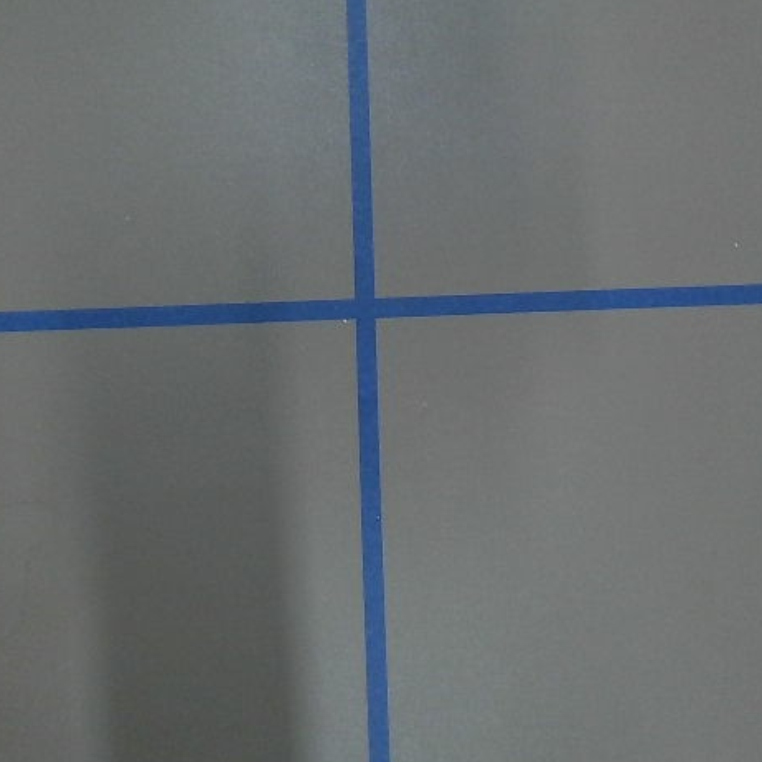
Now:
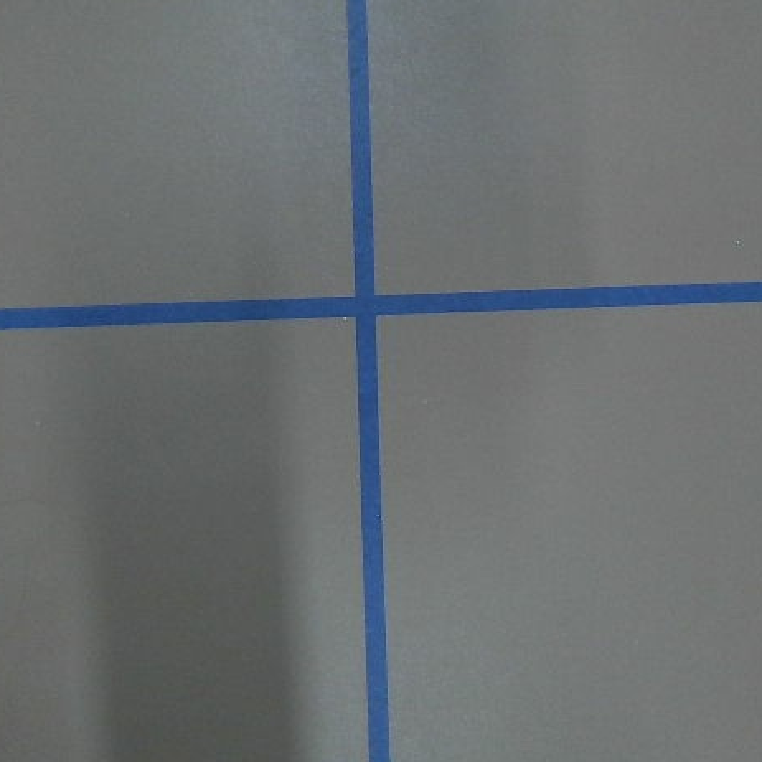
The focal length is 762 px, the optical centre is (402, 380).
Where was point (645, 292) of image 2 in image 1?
[644, 295]
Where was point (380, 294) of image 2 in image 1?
[379, 297]
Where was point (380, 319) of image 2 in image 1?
[379, 321]
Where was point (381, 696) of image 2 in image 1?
[381, 698]
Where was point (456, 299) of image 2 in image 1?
[455, 302]
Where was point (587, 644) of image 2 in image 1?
[587, 645]
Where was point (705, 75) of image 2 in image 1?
[703, 78]
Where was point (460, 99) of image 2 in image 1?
[460, 103]
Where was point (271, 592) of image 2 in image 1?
[271, 594]
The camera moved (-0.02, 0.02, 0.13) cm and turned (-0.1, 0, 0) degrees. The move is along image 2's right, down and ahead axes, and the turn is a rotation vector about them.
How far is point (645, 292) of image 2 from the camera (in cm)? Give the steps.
In image 1: (644, 295)
Lens distortion: small
With the camera's turn undone = (644, 295) rotated by (0.1, 0, 0) degrees = (644, 294)
Disparity in y = 294 - 292 = 2 px, too small to triangulate
Depth by eye ~ 37.3 cm
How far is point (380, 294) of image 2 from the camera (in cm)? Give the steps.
In image 1: (379, 297)
Lens distortion: small
With the camera's turn undone = (379, 297) rotated by (0.1, 0, 0) degrees = (379, 296)
Disparity in y = 296 - 294 = 2 px, too small to triangulate
Depth by eye ~ 37.2 cm
